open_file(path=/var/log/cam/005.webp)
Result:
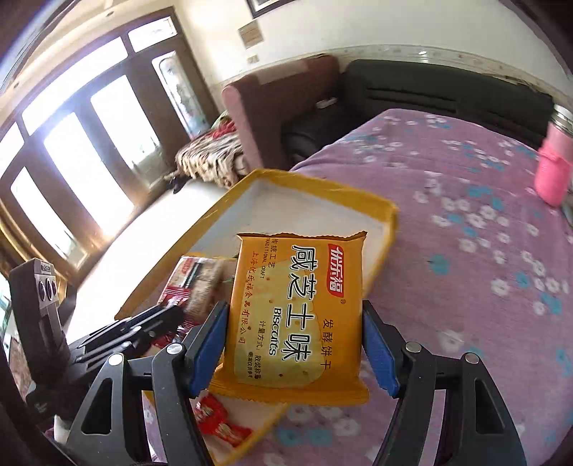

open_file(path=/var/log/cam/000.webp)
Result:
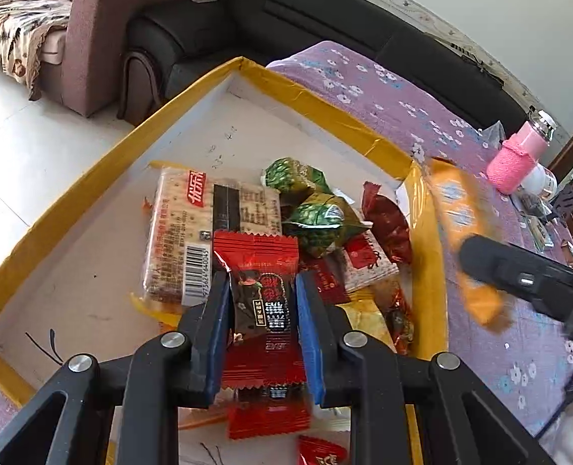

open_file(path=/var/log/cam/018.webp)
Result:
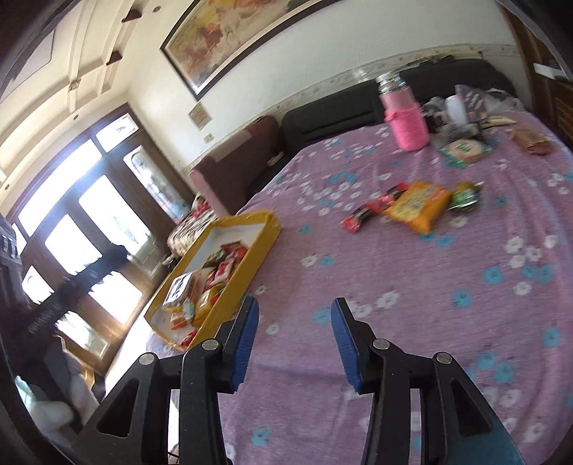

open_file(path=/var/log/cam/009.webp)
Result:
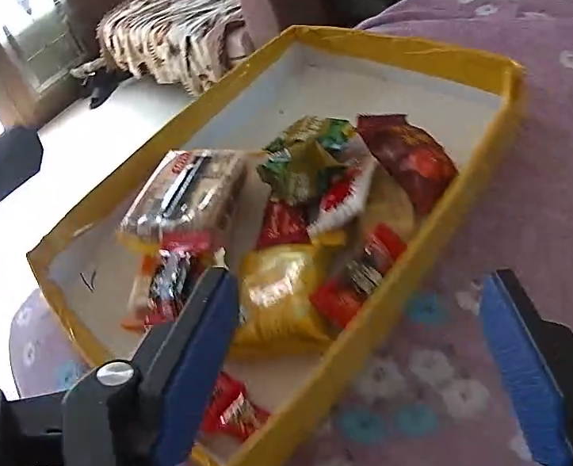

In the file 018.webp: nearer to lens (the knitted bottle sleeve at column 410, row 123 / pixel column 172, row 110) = knitted bottle sleeve at column 410, row 123
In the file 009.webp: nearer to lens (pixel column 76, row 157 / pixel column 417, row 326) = pixel column 417, row 326
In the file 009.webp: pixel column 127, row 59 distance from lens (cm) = 238.8
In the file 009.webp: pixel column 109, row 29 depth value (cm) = 236.2
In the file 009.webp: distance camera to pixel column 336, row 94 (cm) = 39.8
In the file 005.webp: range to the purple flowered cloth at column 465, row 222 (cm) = 22.3
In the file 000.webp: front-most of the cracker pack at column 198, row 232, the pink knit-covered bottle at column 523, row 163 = cracker pack
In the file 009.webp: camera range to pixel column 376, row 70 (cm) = 39.2
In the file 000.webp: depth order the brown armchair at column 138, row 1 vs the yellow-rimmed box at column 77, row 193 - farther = brown armchair
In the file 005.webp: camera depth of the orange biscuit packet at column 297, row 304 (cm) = 10.4
